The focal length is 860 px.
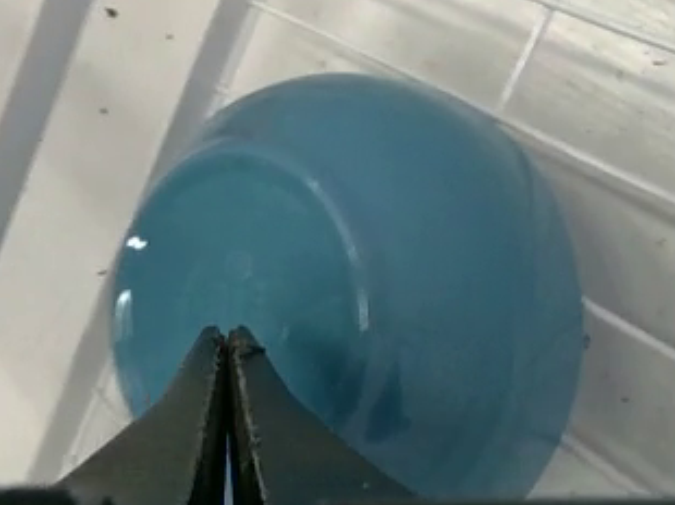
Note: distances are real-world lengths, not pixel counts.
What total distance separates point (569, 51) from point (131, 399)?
14.0cm

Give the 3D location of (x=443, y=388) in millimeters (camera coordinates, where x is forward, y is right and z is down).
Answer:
(152, 18, 23)

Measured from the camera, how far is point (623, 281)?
214 mm

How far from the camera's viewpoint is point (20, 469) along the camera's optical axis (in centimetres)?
35.0

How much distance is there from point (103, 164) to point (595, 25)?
0.193 meters

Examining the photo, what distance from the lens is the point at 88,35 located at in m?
0.342

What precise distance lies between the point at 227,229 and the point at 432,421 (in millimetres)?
53

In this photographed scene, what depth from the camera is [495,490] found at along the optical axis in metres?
0.165

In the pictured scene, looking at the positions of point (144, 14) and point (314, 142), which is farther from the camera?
point (144, 14)

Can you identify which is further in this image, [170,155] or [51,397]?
[51,397]

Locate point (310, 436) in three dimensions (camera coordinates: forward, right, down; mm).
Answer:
(98, -3, 21)

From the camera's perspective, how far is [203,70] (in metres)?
0.302

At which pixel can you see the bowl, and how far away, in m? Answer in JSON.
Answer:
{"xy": [416, 279], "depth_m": 0.151}

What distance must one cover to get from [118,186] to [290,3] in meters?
0.100

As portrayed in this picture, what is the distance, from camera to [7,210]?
0.664 feet

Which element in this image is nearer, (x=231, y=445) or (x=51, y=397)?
(x=231, y=445)

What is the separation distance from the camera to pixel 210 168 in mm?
170

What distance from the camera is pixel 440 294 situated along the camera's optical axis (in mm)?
152
